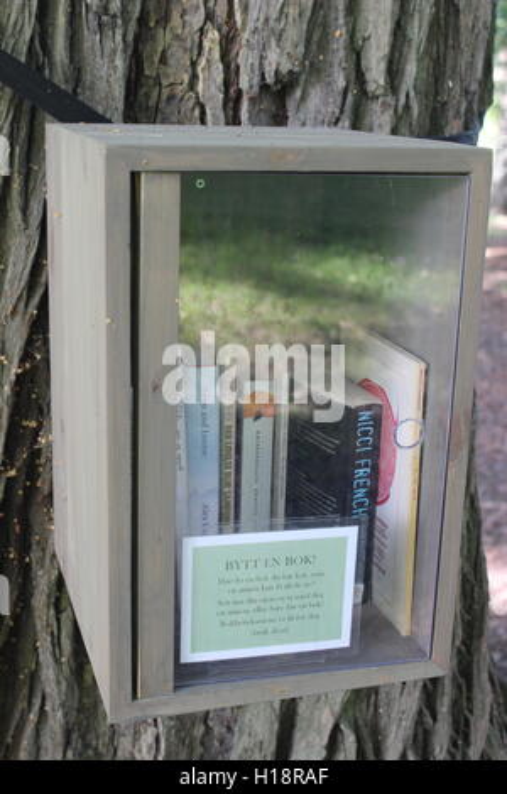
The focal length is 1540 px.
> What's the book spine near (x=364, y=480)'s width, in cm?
Just about 2.7 cm.
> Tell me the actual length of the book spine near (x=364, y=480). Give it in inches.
6.7 in end to end.
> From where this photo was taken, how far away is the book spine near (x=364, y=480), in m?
Somewhere near 1.356 m.
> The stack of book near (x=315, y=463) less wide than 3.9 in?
No.
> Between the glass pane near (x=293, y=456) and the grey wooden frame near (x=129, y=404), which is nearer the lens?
Should be the grey wooden frame.
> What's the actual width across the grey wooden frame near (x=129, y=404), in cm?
Just about 33.5 cm.
